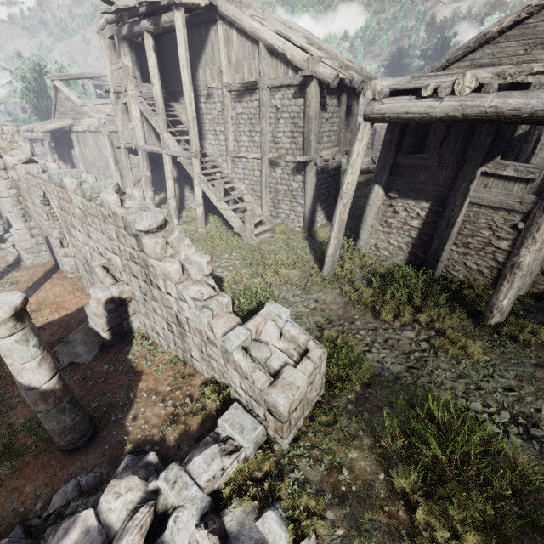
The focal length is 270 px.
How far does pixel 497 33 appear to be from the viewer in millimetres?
6773

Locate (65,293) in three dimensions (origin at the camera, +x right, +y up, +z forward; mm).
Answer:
(-7791, -819, 10281)

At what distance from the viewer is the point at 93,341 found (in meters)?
7.61

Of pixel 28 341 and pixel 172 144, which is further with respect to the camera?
pixel 172 144

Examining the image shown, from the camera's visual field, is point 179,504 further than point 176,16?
No

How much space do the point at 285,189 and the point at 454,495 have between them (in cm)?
1182

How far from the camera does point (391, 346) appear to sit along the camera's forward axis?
6.46 m

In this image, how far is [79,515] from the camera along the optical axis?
137 inches

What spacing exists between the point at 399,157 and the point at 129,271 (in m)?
8.95

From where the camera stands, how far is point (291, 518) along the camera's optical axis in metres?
3.71

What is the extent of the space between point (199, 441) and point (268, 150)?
11.8 metres

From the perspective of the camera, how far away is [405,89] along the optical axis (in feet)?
25.1

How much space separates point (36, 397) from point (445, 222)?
10.5 meters

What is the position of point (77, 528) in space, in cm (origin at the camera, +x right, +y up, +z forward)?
(-240, -317, 336)

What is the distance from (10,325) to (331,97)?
13.1 metres

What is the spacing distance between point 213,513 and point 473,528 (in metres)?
3.13

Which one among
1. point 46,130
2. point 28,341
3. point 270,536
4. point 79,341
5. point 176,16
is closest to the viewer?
point 270,536

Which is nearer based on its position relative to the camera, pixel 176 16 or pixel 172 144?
pixel 176 16

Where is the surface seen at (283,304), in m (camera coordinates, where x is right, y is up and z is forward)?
(0.35, -1.00, 8.34)

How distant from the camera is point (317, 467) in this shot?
13.6 feet

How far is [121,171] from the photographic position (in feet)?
66.4

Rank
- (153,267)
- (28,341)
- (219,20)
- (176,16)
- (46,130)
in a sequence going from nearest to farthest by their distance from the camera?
(28,341) < (153,267) < (176,16) < (219,20) < (46,130)

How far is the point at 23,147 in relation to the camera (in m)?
11.3
